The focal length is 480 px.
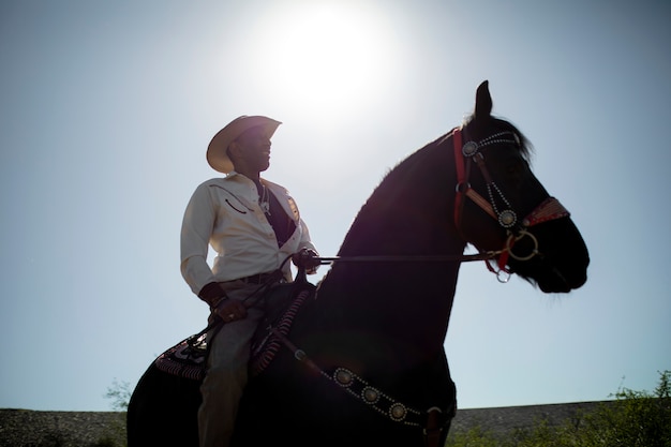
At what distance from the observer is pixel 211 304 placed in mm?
3709

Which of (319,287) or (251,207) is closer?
(319,287)

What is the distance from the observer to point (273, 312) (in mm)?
3639

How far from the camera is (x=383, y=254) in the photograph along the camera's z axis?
3.34 metres

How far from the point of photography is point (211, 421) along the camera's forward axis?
10.5 ft

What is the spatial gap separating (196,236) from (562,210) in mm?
2786

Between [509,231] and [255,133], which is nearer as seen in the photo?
[509,231]

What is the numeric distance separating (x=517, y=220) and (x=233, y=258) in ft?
7.59

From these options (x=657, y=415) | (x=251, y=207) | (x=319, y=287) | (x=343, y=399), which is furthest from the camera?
(x=657, y=415)

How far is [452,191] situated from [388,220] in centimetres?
48

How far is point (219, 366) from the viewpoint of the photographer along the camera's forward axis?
328 centimetres

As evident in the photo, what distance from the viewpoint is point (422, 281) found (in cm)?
321

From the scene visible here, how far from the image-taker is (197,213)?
13.6ft

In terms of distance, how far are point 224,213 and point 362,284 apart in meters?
1.59

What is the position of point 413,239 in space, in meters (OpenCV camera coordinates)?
(0.53, 0.11, 3.29)

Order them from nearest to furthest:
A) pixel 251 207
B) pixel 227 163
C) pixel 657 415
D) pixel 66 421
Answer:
pixel 251 207 → pixel 227 163 → pixel 657 415 → pixel 66 421

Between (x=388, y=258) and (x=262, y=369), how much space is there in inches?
45.0

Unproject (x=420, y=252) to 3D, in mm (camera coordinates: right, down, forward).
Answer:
(574, 195, 3260)

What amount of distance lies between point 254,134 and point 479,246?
2.58 metres

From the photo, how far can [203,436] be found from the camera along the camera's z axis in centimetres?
324

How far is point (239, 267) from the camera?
4.12m

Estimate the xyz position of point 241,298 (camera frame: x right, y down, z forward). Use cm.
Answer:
(-76, 61, 392)

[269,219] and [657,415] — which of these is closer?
[269,219]
